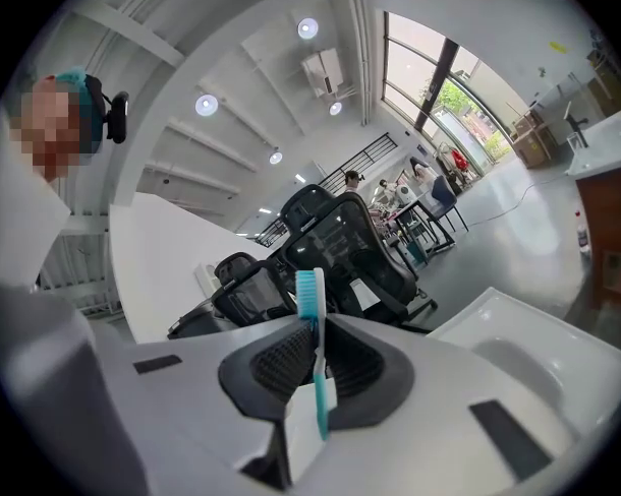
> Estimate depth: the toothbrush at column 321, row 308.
About 3.9 inches.
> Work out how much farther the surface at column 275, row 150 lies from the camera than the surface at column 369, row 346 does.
About 232.4 inches.
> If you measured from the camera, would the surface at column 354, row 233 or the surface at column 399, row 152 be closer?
The surface at column 354, row 233.
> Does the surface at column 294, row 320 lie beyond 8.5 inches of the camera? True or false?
False.
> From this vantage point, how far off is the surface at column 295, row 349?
About 3.4 inches.
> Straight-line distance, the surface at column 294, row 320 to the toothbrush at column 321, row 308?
About 0.8 inches.
